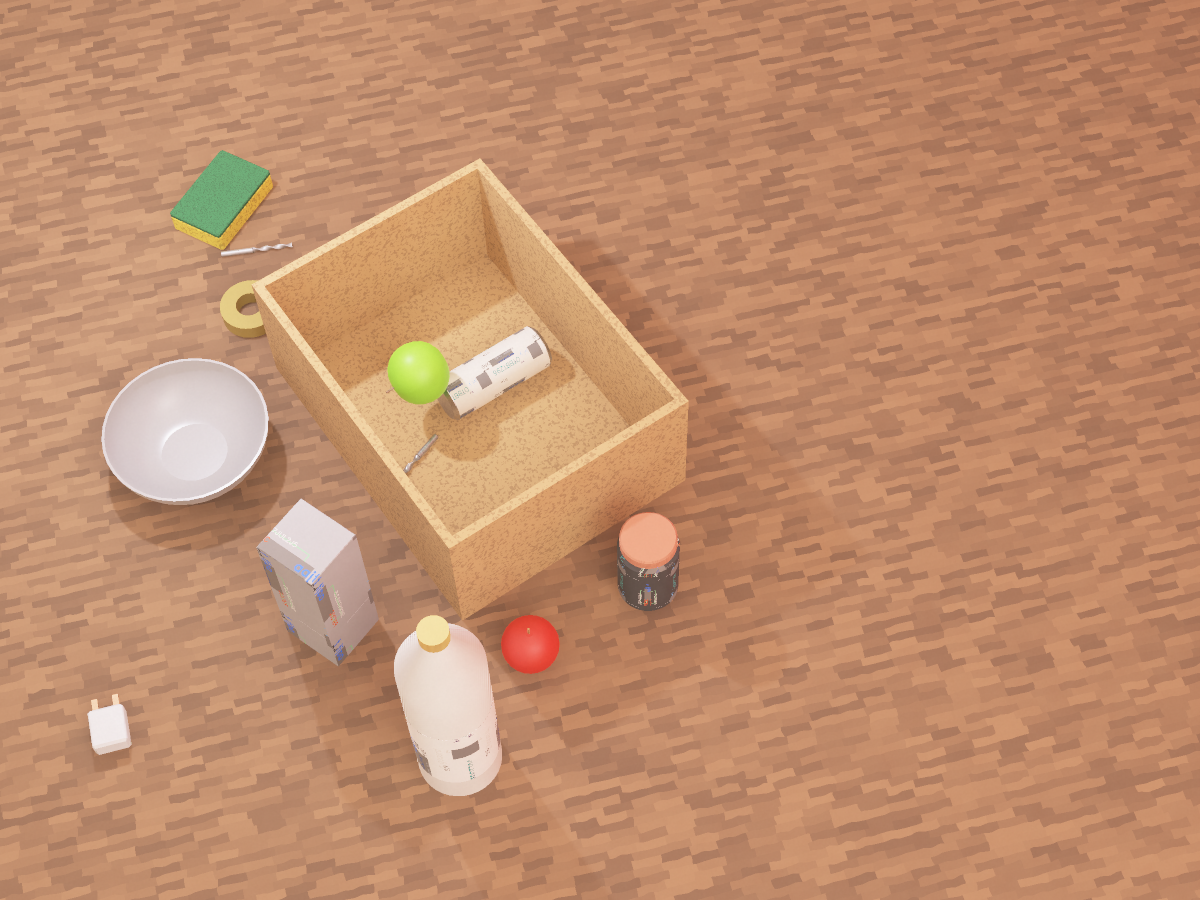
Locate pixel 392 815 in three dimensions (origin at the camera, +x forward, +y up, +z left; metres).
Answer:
(1.978, -0.376, 0.213)

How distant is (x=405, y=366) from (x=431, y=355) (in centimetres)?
3.2

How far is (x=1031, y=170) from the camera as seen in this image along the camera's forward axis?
2.383m

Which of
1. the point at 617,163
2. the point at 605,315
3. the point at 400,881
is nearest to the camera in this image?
the point at 400,881

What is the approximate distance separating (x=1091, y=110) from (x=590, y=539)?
874 mm

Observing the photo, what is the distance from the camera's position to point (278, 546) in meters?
1.913

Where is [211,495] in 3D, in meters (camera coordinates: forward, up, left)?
(2.110, -0.050, 0.426)

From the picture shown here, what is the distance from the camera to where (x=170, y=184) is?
7.859 feet

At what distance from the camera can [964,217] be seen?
7.706 feet

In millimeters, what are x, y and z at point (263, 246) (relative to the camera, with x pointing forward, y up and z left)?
(2339, 247, 409)

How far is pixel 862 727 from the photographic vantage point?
2018 mm

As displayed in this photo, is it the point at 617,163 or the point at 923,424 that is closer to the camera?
the point at 923,424

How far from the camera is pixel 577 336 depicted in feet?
7.201

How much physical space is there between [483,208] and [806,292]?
39.7cm

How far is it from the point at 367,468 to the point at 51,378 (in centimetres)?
43.4

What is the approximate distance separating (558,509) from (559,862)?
364 mm

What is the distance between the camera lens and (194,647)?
2077 millimetres

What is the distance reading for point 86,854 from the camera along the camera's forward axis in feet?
6.439

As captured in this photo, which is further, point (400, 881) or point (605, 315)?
point (605, 315)

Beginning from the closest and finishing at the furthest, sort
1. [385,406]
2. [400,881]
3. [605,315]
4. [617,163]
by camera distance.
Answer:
[400,881] < [605,315] < [385,406] < [617,163]

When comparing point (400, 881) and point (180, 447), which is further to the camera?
point (180, 447)

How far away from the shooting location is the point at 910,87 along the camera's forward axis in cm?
245.4

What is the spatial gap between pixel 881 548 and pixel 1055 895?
417 mm
